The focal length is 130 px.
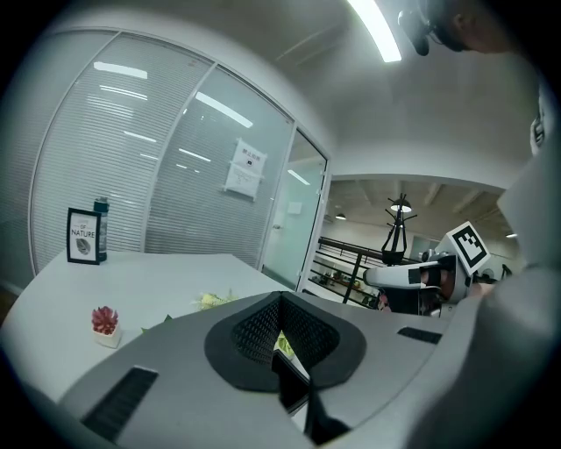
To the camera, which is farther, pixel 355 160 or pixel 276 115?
pixel 355 160

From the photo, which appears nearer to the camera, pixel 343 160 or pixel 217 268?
pixel 217 268

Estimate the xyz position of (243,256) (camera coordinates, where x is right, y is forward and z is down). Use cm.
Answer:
(-38.0, 130.0, 31.6)

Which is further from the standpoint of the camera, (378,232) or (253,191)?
(378,232)

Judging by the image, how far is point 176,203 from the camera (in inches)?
32.25

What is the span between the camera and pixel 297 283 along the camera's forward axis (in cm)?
209.0

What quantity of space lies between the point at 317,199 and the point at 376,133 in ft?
5.312

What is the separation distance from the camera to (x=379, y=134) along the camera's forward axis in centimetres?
168.1

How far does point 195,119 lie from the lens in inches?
30.21

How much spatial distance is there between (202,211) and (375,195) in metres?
4.724

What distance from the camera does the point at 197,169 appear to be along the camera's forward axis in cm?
87.9

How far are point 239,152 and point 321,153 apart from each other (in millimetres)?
1464

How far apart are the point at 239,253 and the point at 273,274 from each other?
1.379 metres

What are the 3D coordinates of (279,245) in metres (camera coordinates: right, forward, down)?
(-0.028, 2.471, 0.371)

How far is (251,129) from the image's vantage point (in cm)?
110.6

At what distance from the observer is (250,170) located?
118.2cm

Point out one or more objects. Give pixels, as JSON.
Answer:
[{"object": "holder", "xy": [294, 383]}]

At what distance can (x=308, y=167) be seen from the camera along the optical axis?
2182mm
